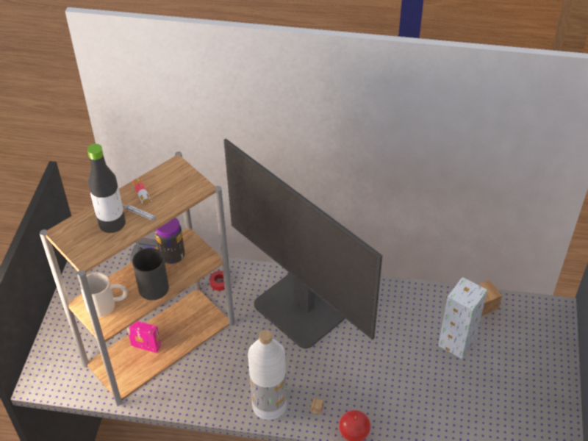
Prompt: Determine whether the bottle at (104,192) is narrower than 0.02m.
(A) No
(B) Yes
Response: A

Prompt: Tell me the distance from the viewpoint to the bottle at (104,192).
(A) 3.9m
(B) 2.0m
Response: B

